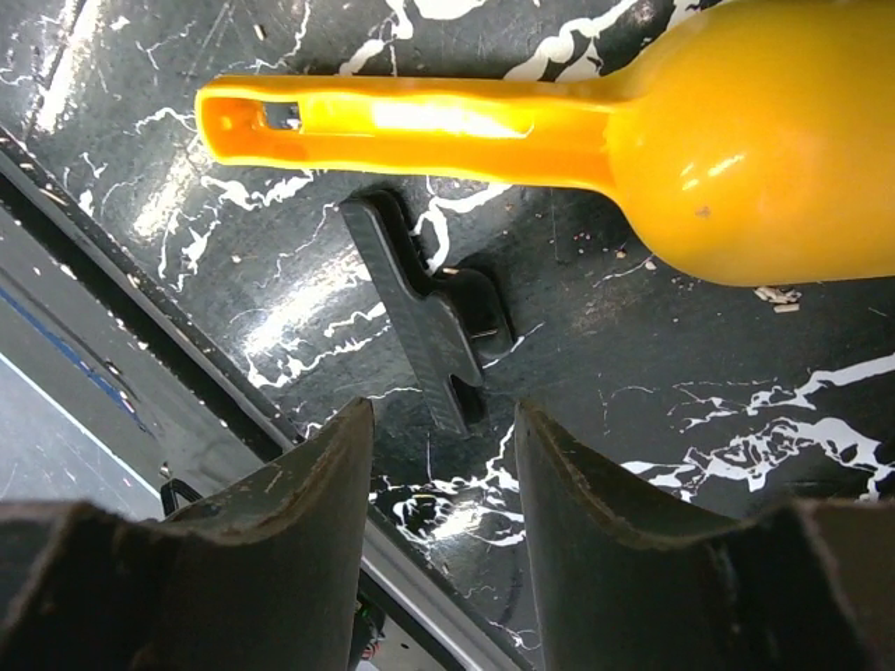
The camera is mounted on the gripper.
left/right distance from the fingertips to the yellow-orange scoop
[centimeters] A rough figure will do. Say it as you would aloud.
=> Right by six centimetres.
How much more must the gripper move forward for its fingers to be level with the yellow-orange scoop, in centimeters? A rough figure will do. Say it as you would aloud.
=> One centimetre.
